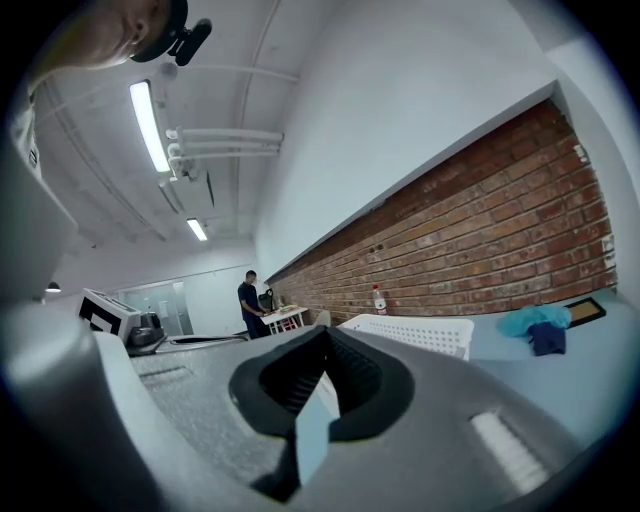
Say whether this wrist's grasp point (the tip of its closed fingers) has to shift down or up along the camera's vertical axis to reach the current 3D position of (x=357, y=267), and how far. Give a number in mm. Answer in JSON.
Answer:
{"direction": "down", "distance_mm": 61}

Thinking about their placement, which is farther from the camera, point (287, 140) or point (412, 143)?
point (287, 140)

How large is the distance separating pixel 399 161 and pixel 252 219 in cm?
404.4

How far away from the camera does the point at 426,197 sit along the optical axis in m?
0.599

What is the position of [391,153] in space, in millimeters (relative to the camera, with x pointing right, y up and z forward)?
(300, 433, 565)

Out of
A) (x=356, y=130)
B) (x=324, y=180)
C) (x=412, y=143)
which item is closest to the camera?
(x=412, y=143)

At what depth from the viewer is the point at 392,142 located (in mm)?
545

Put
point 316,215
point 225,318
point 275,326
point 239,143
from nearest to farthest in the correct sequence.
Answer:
point 316,215
point 239,143
point 275,326
point 225,318

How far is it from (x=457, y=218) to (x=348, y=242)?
0.723 m

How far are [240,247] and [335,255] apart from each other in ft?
13.191

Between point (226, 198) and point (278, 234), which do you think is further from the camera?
point (226, 198)

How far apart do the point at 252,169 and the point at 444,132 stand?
2.651m

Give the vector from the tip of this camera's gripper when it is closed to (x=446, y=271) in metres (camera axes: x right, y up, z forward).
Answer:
(0.567, -0.037, 0.467)

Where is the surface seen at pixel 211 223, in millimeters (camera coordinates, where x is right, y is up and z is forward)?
(-2831, 716, 3292)

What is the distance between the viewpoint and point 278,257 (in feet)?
7.686

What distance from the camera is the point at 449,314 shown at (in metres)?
0.568

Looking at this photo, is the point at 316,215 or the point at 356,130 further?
the point at 316,215

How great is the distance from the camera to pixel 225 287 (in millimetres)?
3838

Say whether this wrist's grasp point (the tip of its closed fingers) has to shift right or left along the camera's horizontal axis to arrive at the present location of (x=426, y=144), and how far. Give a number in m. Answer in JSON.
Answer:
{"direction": "right", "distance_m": 0.395}

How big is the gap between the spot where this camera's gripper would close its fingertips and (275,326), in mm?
1996

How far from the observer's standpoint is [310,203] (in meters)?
1.225

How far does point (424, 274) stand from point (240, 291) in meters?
2.613

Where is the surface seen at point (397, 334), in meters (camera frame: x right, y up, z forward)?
(0.207, -0.231, 0.366)

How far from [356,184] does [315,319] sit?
1689 mm

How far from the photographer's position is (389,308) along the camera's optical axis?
881 mm

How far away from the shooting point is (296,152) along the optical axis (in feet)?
4.236

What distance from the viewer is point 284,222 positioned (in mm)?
1828
